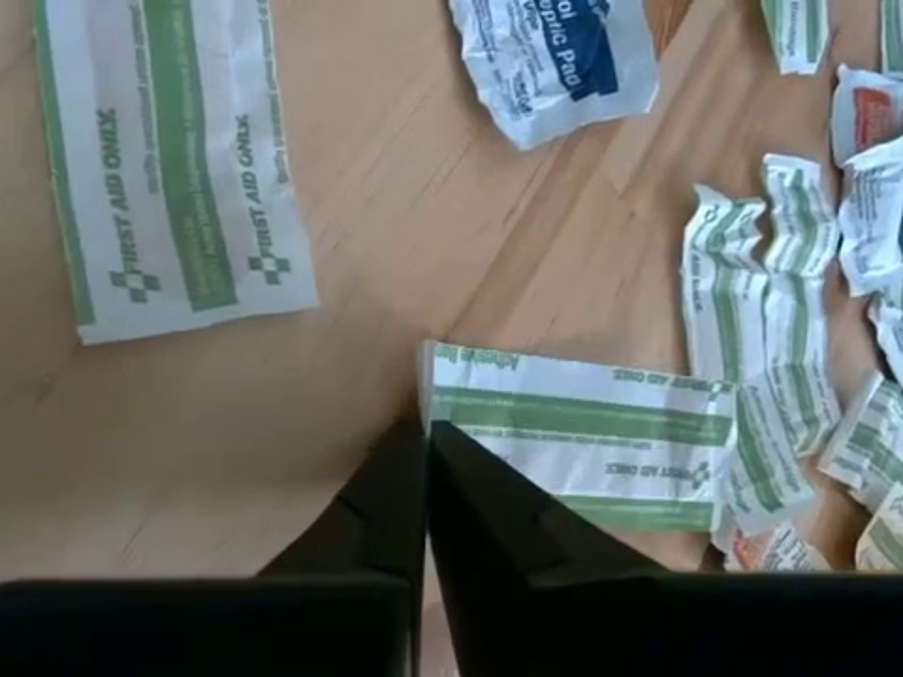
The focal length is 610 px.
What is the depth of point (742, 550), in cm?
15.2
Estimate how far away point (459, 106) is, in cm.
11.0
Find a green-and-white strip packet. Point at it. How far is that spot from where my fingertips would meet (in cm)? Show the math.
Where the fingertips would meet: pixel (431, 446), depth ≈ 10.9 cm
Green-and-white strip packet: pixel (187, 247), depth ≈ 8.7 cm
Ahead = object depth − fingertip depth = 8.7 − 10.9 = -2.2 cm
Right of the fingertips ≈ -3.7 cm
Down from the fingertips ≈ -3.2 cm
Straight-line distance = √(ahead² + right² + down²) = √((-2.2)² + (-3.7)² + (-3.2)²) = 5.4 cm
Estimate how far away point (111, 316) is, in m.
0.082
